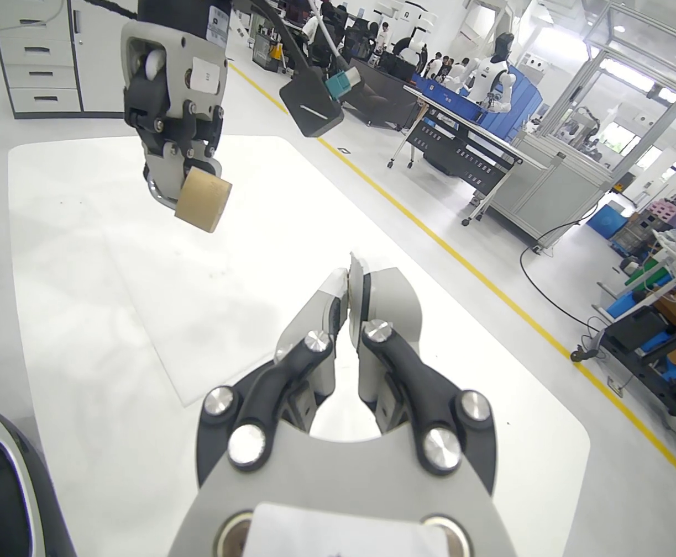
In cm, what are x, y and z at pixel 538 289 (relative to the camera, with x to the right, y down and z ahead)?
(168.6, 9.5, 218.0)

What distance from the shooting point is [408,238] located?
2034 millimetres

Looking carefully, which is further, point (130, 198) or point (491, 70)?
point (491, 70)

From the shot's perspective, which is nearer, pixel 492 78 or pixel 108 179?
pixel 108 179

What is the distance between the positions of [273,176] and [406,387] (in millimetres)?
636

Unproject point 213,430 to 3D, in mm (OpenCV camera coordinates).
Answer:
(-33, 40, 68)

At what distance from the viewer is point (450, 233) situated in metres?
2.341

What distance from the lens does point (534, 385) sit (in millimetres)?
454

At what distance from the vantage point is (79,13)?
1.258 metres

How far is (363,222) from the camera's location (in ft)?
2.027

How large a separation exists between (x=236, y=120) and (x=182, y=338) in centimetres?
279.1

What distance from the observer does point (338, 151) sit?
2.779 metres

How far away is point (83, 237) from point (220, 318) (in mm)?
241

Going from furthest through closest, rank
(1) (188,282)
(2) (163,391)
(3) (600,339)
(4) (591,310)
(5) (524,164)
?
1. (5) (524,164)
2. (4) (591,310)
3. (3) (600,339)
4. (1) (188,282)
5. (2) (163,391)

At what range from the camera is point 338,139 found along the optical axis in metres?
3.044

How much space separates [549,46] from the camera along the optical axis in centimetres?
400.2

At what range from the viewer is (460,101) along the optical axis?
2.253 metres

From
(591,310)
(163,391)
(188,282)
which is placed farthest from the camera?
(591,310)

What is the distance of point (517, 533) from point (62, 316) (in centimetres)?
59.3

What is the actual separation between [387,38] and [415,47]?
1.868 ft

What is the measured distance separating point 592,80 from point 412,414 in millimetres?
3875

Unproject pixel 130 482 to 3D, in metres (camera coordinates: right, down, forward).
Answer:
(-0.186, 0.184, 0.220)

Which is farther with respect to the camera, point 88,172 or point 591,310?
point 591,310
